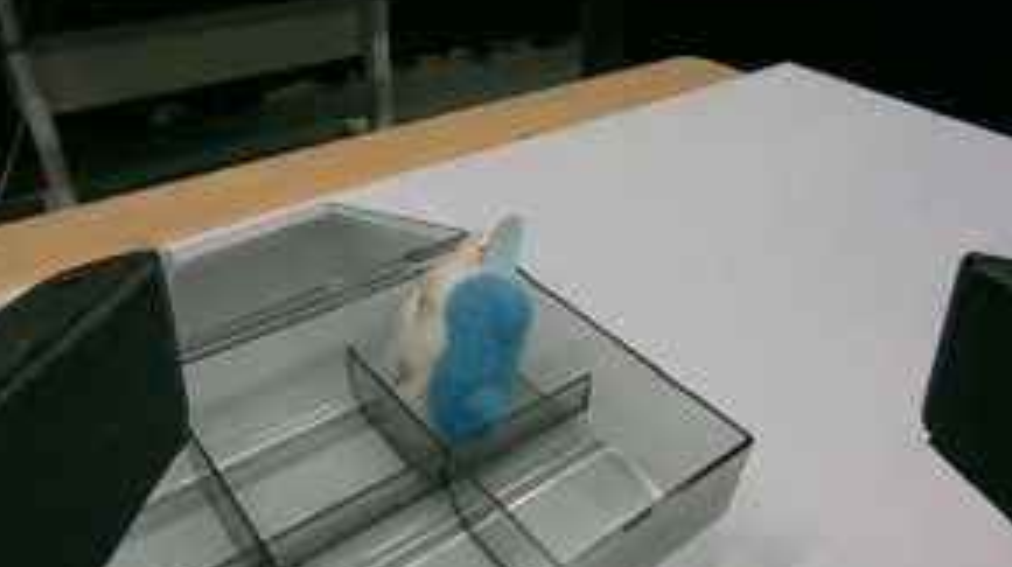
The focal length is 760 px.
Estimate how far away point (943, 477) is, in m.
0.26
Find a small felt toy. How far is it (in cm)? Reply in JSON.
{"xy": [463, 320], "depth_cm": 24.0}
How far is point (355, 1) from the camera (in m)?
1.83
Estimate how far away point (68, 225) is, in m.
0.41
